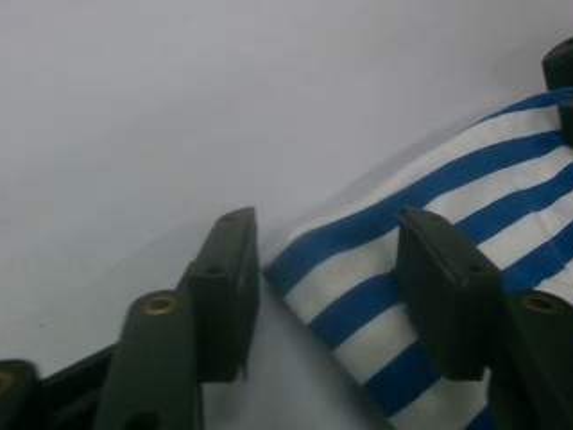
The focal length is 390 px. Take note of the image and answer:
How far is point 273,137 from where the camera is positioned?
5.52 inches

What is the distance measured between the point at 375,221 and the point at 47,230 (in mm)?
91

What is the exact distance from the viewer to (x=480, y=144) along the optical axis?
0.436 ft

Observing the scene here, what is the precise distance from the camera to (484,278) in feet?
0.219

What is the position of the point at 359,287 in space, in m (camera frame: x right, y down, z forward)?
(0.016, 0.016, 0.088)

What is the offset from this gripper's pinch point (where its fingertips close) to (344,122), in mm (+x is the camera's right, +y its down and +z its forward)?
(12, -43, 36)

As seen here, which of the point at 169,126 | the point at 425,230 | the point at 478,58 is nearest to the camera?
the point at 425,230

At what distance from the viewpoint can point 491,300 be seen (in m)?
0.067

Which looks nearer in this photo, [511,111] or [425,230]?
[425,230]

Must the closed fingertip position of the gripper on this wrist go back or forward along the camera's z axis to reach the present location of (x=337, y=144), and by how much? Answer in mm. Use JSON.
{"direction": "forward", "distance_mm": 29}

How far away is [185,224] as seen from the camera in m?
0.117

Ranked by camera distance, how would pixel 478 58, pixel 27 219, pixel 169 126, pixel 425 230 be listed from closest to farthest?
pixel 425 230, pixel 27 219, pixel 169 126, pixel 478 58

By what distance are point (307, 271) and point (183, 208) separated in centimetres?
4.8

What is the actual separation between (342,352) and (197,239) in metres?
0.052

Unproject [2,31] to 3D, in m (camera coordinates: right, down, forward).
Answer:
(-0.106, -0.069, 0.145)

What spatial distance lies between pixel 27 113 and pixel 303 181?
3.70 inches

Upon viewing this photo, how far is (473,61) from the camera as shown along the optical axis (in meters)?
0.184

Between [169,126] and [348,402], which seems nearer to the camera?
[348,402]

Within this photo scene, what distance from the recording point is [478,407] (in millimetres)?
76

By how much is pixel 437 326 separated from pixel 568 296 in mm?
41

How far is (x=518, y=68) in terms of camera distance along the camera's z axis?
0.613 ft

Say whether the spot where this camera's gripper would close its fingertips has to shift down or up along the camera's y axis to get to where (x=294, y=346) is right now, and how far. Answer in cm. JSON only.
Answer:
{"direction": "down", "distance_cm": 2.8}

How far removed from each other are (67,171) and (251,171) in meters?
0.057

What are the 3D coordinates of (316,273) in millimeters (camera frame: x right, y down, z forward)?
(7, 14, 92)

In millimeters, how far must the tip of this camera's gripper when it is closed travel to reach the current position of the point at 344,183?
29

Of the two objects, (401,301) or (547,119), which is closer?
(401,301)

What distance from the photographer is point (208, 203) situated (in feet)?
0.401
